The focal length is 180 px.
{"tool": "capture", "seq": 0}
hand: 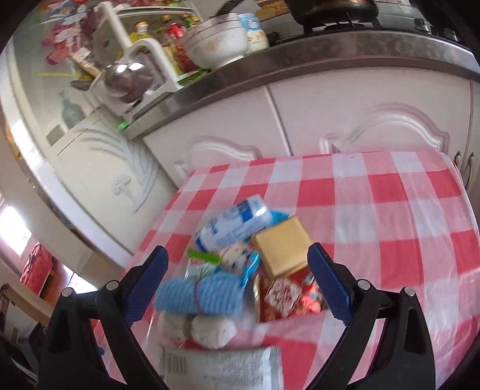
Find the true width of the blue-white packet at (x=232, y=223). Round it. 4 cm.
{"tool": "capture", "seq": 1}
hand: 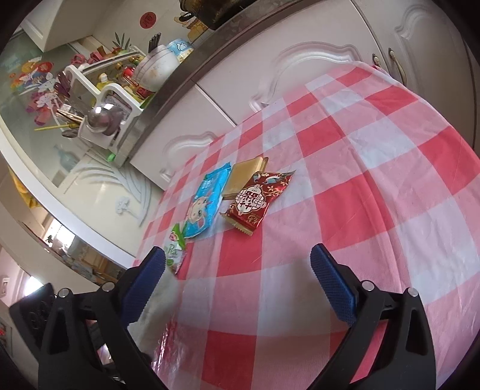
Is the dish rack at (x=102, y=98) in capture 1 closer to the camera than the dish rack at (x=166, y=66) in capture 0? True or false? False.
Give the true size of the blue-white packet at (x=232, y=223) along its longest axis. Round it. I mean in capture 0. 10 cm.
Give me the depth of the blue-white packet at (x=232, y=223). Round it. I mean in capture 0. 21 cm.
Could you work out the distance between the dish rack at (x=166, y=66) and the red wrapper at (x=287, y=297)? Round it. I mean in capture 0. 42 cm.
